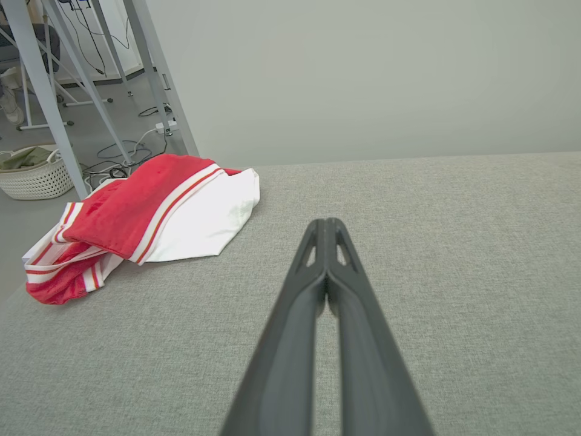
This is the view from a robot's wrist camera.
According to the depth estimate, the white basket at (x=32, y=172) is 115.5 cm from the camera.
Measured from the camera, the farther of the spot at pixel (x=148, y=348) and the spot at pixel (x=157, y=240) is the spot at pixel (x=157, y=240).
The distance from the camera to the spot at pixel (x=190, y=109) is 70.1 cm.
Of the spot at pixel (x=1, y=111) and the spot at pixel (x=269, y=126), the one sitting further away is the spot at pixel (x=1, y=111).
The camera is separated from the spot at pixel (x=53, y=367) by 25.5 cm.
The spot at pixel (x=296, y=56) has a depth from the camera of 57.5 cm.
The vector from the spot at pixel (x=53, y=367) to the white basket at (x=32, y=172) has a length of 122.7 cm.
